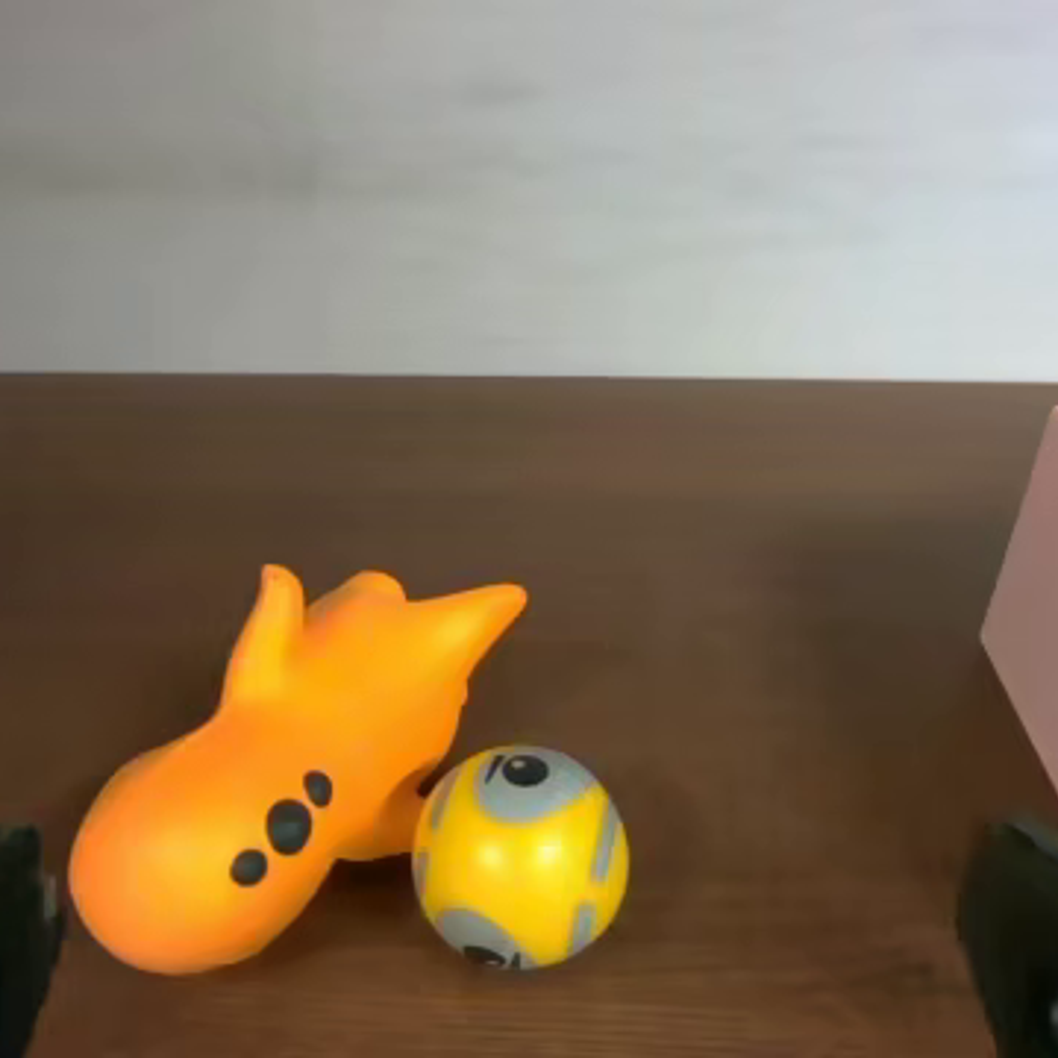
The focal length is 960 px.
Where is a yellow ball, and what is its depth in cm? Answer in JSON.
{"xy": [524, 856], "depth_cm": 23.5}
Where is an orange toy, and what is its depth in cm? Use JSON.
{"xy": [274, 794], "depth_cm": 24.9}
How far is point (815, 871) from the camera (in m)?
0.290
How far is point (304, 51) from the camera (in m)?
0.526
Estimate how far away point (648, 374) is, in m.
0.618
